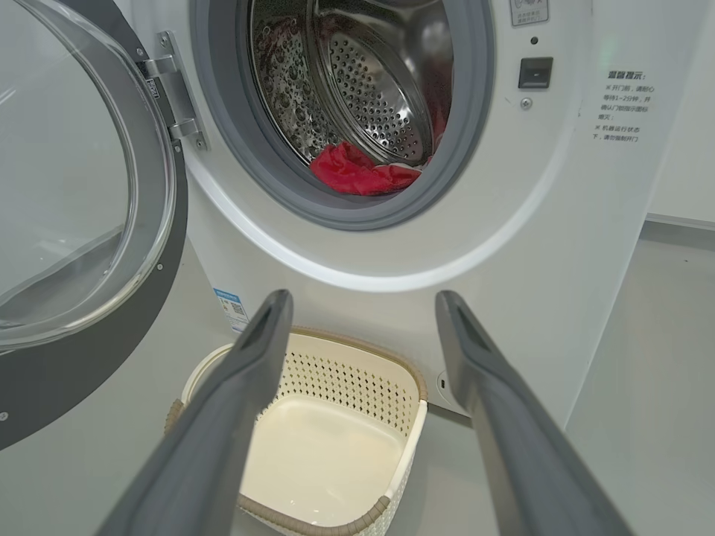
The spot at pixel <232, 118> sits 42.7 centimeters from the camera.
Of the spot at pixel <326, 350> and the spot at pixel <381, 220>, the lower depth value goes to the spot at pixel <381, 220>.
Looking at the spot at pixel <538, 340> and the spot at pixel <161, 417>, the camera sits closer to the spot at pixel <538, 340>.
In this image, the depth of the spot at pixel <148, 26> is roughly 39.5 centimeters.
